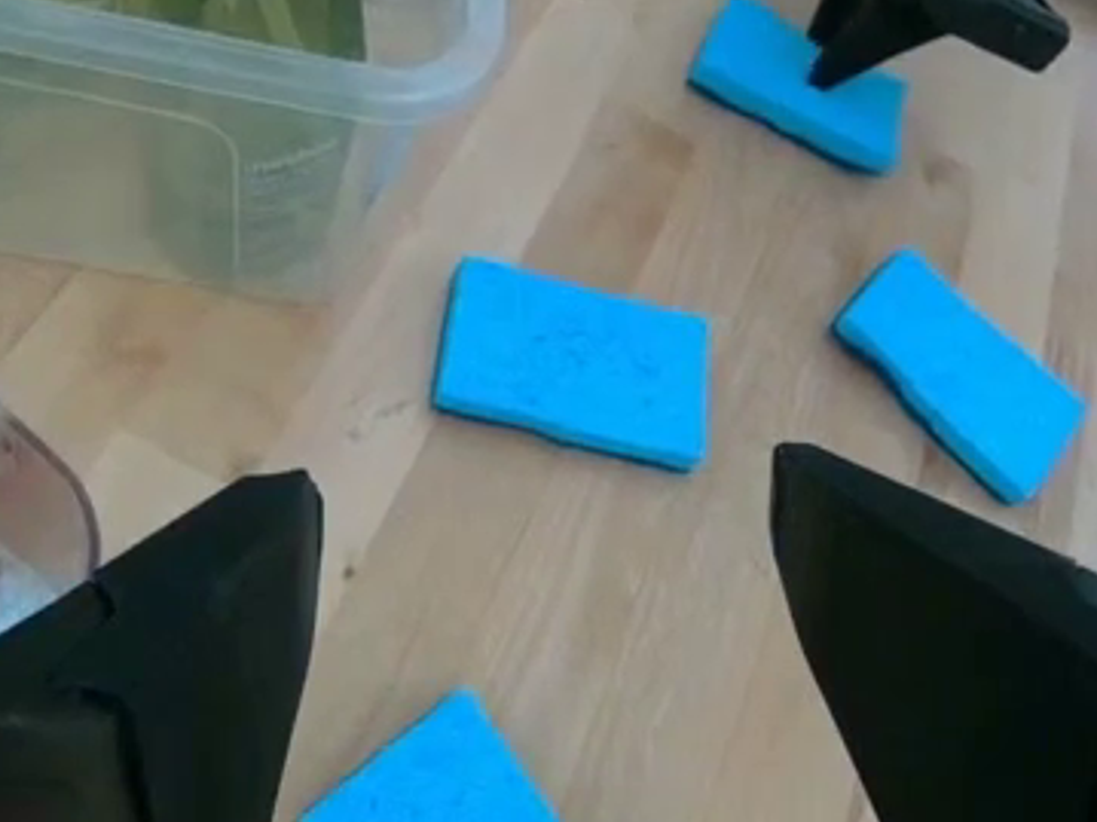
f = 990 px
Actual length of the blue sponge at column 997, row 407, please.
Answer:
0.105 meters
